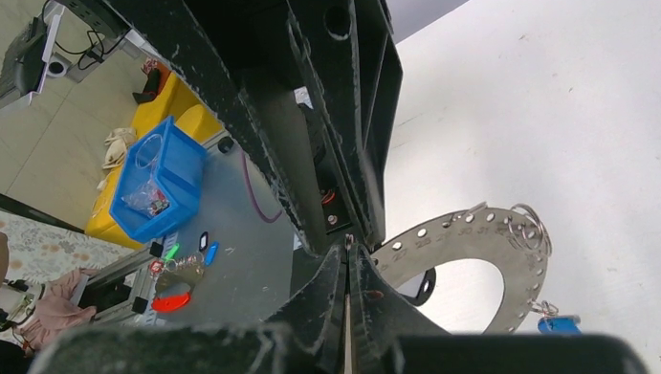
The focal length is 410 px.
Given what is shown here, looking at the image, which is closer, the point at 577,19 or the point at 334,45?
the point at 334,45

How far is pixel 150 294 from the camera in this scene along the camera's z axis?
2.685 feet

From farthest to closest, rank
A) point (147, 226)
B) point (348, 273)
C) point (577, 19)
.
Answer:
point (147, 226), point (577, 19), point (348, 273)

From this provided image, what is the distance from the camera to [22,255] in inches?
87.25

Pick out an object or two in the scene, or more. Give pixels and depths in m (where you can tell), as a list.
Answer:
- blue bin [160,182]: 0.826 m
- keyring [545,232]
- black key [422,285]
- blue key [558,325]

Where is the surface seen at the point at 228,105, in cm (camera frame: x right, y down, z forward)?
(-3.3, -2.6, 13.7)

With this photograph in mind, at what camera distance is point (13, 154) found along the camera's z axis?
2.419 m

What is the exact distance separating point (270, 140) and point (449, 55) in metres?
0.582

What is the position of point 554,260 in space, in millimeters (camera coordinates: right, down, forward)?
(216, 71, 383)

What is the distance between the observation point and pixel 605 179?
0.393 meters

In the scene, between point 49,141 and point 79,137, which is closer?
point 49,141

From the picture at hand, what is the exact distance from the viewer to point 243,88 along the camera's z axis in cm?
13.4

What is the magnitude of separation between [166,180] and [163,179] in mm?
11

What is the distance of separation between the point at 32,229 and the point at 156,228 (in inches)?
75.00

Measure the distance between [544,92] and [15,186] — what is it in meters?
2.748

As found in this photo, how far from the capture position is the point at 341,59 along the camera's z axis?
0.421 feet

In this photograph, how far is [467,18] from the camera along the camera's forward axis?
2.204 ft

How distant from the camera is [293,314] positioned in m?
0.084
